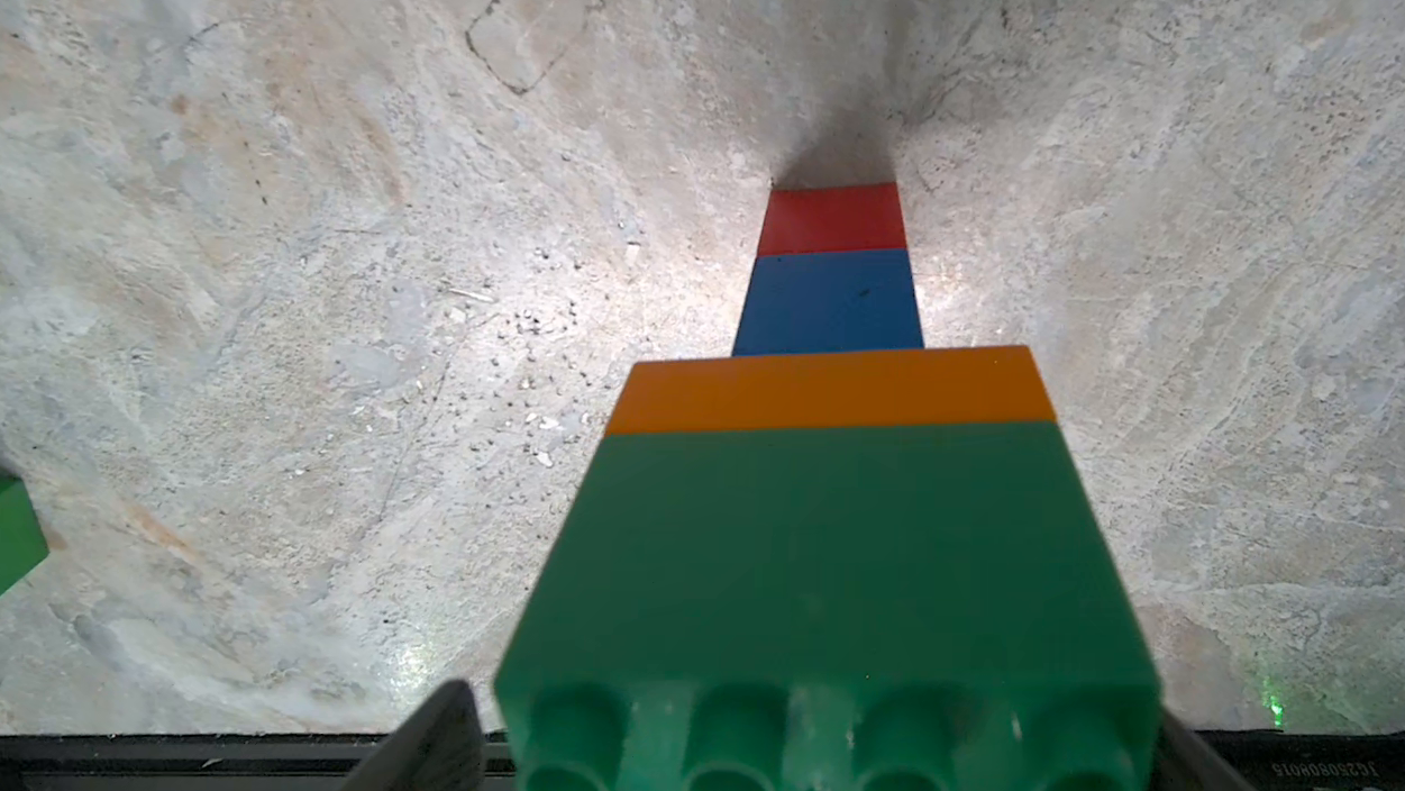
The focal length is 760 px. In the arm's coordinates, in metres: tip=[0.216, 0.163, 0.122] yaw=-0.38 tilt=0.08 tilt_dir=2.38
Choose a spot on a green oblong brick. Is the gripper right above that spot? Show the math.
Green oblong brick: pixel (824, 563)
Going straight down, the gripper lands at: (779, 726)
Gap right in the image: about 0.005 m
Gap up in the image: about 0.029 m
Image right, in the arm's axes = (cos(yaw), sin(yaw)) = (cos(-0.38), sin(-0.38)) = (0.929, -0.371)
Image up, in the arm's axes = (-sin(yaw), cos(yaw)) = (0.371, 0.929)
Move = gap right * image right + gap up * image up = 0.005 * (0.929, -0.371) + 0.029 * (0.371, 0.929) = (0.015, 0.025) m
Goal = tip + move = (0.216, 0.163) + (0.015, 0.025) = (0.231, 0.188) m
Length of the move = sqrt(0.015^2 + 0.025^2) = 0.029 m
Lined up (within 0.02 m)? 0.029 >= 0.02, so no
